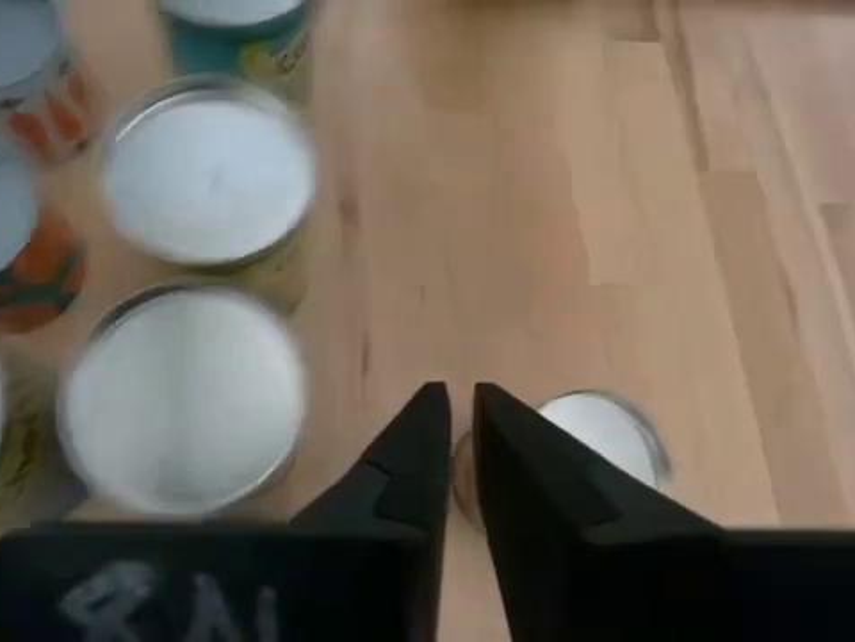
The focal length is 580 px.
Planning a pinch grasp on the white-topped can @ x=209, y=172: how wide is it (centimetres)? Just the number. 6.7
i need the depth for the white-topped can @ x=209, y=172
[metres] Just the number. 0.189
